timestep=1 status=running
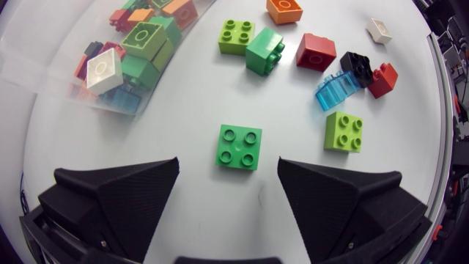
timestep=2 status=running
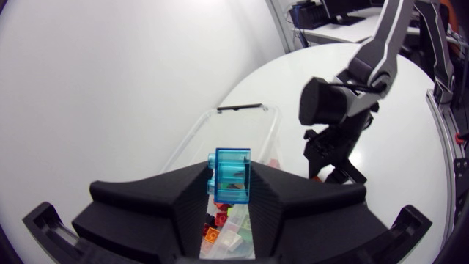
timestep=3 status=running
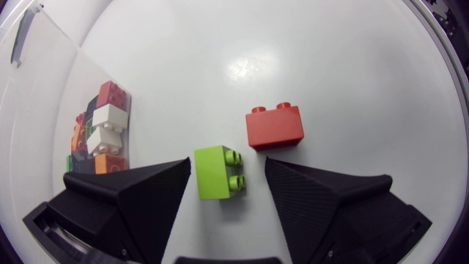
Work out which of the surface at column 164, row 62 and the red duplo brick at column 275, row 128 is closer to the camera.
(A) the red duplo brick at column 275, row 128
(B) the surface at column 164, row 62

(A) the red duplo brick at column 275, row 128

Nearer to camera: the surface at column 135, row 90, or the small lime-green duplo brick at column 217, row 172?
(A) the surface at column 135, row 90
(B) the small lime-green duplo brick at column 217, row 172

(B) the small lime-green duplo brick at column 217, row 172

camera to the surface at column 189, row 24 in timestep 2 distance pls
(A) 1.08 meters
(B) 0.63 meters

(B) 0.63 meters

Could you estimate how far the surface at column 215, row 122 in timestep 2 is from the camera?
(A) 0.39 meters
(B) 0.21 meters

(A) 0.39 meters

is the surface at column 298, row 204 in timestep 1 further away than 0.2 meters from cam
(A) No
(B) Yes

(A) No

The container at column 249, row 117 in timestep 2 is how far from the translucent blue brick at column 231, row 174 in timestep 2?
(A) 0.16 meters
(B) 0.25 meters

(B) 0.25 meters

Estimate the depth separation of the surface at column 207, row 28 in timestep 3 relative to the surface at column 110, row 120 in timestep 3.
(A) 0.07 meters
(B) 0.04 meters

(B) 0.04 meters

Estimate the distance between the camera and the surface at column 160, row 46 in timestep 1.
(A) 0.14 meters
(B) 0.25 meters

(A) 0.14 meters

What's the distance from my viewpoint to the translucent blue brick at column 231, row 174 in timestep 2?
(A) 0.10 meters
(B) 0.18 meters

(A) 0.10 meters

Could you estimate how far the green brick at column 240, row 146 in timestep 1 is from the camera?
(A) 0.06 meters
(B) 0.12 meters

(B) 0.12 meters

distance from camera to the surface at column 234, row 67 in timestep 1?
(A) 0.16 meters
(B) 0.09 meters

(A) 0.16 meters

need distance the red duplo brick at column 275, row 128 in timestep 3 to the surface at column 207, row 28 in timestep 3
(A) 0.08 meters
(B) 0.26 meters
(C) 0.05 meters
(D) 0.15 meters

(D) 0.15 meters

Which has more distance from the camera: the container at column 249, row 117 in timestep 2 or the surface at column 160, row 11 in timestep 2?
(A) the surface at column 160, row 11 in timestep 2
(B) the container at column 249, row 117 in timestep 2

(A) the surface at column 160, row 11 in timestep 2

